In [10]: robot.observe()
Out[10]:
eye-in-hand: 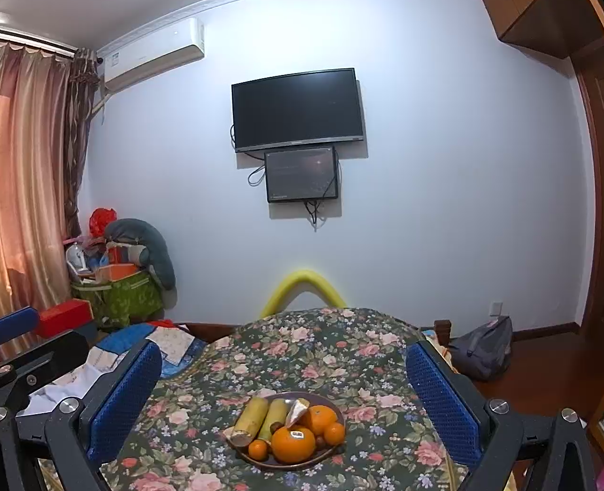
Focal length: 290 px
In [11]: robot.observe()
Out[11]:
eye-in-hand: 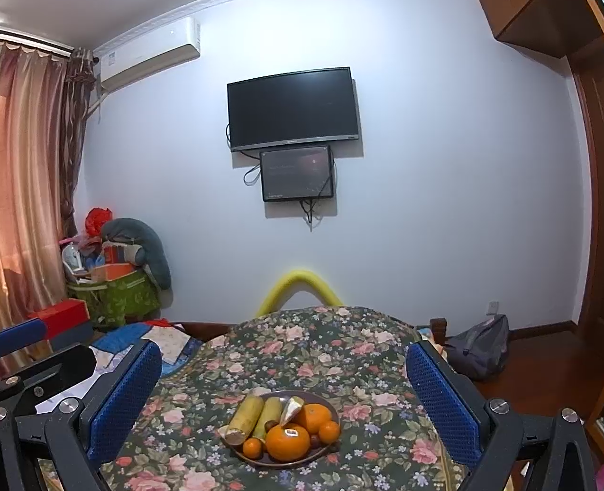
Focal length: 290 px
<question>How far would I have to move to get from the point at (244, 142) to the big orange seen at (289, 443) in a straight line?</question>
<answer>1.54 m</answer>
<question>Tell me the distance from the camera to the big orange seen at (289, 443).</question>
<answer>0.35 m</answer>
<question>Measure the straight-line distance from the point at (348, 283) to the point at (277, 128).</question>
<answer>0.97 m</answer>
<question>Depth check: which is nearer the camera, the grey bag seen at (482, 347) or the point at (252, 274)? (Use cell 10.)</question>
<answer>the grey bag seen at (482, 347)</answer>
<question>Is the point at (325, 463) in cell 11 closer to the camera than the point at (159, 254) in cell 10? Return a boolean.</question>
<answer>true</answer>
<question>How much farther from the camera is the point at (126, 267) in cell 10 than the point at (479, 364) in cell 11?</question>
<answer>0.38 m</answer>
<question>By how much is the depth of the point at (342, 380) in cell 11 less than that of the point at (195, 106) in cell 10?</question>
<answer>1.07 m</answer>
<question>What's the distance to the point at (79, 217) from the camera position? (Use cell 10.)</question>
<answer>1.81 m</answer>
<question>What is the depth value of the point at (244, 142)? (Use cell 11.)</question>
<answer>1.58 m</answer>
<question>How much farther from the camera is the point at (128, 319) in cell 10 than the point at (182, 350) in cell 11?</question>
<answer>0.41 m</answer>
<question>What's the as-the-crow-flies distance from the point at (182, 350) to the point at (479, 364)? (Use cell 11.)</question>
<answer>1.42 m</answer>
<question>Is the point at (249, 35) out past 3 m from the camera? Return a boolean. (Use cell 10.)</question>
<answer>false</answer>
